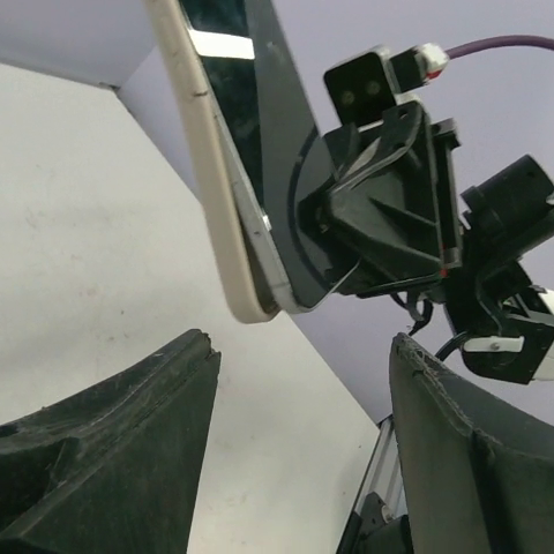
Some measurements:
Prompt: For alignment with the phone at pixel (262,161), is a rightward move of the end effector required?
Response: no

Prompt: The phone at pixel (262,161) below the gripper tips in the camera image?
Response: No.

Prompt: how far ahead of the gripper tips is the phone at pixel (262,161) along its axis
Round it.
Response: Approximately 6 cm.

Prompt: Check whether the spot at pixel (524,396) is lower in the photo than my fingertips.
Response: Yes.

